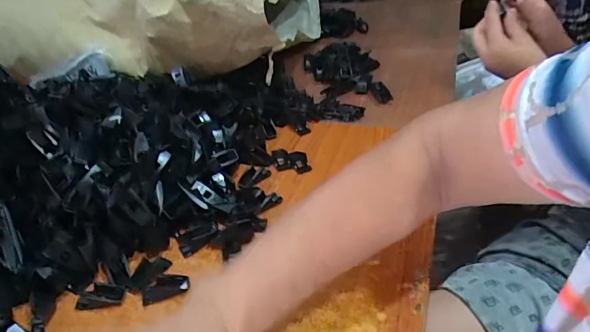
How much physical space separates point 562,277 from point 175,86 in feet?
1.904

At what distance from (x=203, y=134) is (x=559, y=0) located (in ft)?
3.503

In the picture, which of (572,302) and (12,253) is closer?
(572,302)

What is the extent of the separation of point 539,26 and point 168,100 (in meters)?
0.606

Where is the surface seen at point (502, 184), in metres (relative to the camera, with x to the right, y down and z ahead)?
(0.152, 0.013, 0.308)

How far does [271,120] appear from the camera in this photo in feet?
1.979

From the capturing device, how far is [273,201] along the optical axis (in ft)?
1.503

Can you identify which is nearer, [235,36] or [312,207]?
[312,207]

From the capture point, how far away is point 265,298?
0.895 ft

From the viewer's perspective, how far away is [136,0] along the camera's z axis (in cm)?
69.9

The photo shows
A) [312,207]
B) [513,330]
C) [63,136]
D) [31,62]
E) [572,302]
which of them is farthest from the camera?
[31,62]

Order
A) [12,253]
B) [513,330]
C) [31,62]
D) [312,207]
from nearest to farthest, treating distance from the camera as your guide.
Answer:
[312,207]
[12,253]
[513,330]
[31,62]

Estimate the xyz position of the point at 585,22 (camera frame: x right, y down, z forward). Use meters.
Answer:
(0.803, -0.395, 1.158)

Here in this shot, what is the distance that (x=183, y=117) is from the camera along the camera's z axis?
52.4cm

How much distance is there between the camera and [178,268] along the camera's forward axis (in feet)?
1.290

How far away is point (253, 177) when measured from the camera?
1.642 feet

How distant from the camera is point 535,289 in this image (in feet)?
1.858

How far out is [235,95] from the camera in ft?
2.109

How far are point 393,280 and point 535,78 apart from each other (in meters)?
0.196

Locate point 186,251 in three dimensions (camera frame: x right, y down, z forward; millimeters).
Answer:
(-107, 84, 410)

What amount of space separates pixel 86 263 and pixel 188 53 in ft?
1.356

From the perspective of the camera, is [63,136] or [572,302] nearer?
[572,302]

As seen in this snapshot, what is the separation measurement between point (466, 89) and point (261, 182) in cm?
63.8
